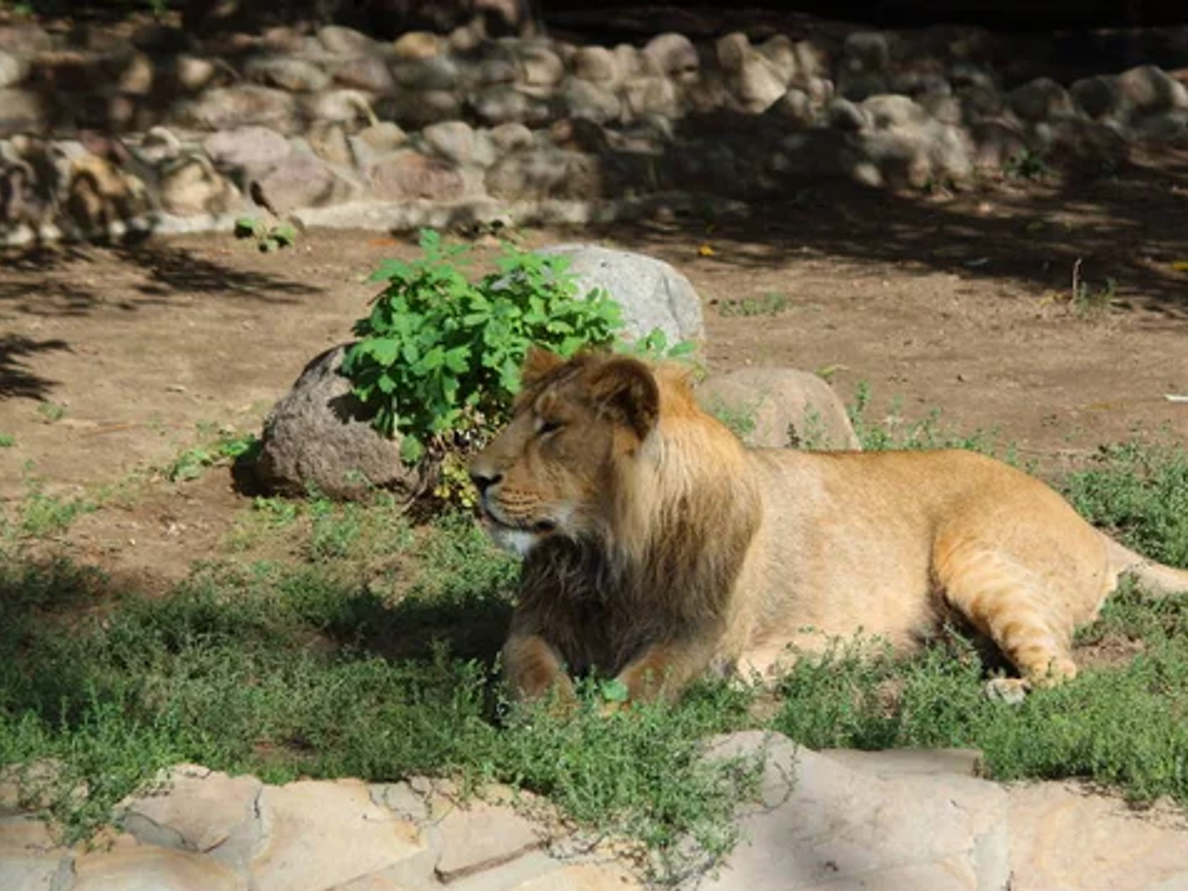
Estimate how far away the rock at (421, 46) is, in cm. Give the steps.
Edges: (393, 44), (442, 44)
Actual size ~ 35.2 cm
Size in the image = 442 - 393 = 49 px
Focal length ~ 4020 px
Distance = focal length * actual size / size in the image = 4020 * 35.2 / 49 = 2887.8 cm
